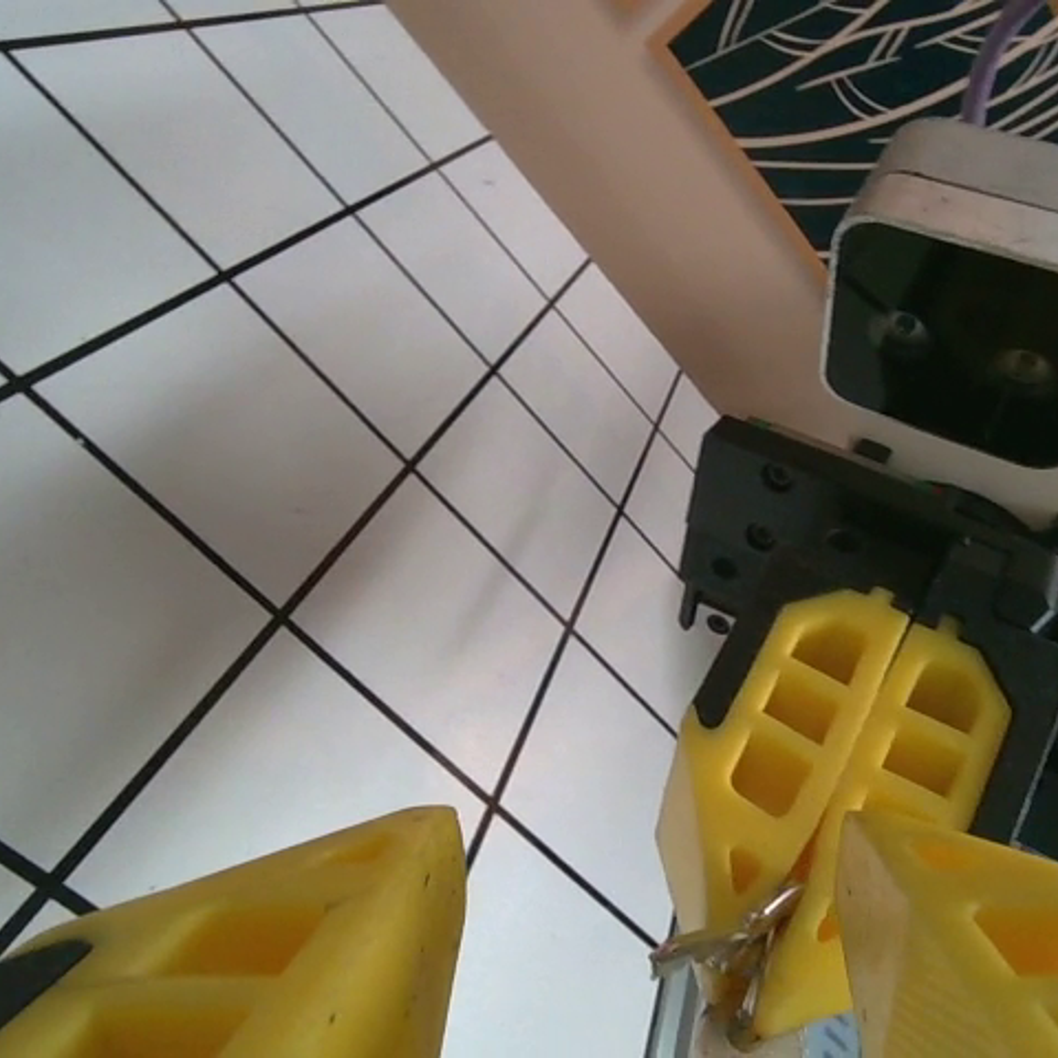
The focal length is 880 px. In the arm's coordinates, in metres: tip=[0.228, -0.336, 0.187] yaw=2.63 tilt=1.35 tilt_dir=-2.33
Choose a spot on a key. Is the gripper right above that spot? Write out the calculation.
Key: pixel (730, 953)
Where the gripper would land: below the image
Gap right in the image ≈ 0.034 m
Gap up in the image ≈ 0.002 m
Image right, in the arm's axes = (cos(yaw), sin(yaw)) = (cos(2.63), sin(2.63)) = (-0.872, 0.490)
Image up, in the arm's axes = (-sin(yaw), cos(yaw)) = (-0.490, -0.872)
Move = gap right × image right + gap up × image up = 0.034 × (-0.872, 0.490) + 0.002 × (-0.490, -0.872) = (-0.031, 0.015) m
Goal = tip + move = (0.228, -0.336) + (-0.031, 0.015) = (0.197, -0.321) m
Distance to move = √((-0.031)² + 0.015²) = 0.034 m
Lined up (within 0.02 m)? 0.034 ≥ 0.02, so no
